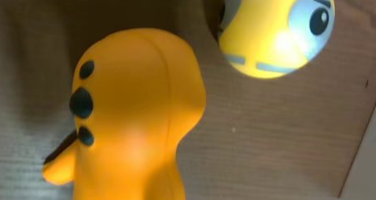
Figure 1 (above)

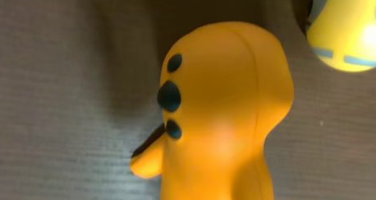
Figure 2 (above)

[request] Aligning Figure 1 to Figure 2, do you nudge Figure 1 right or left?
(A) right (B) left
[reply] (A)
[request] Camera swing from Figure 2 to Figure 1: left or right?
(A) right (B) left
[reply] (A)
